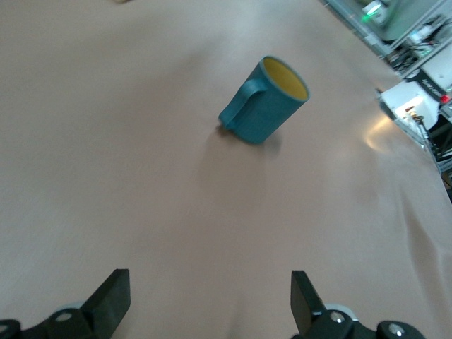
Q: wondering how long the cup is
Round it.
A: Maybe 11 cm.
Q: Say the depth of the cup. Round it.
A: Approximately 32 cm.
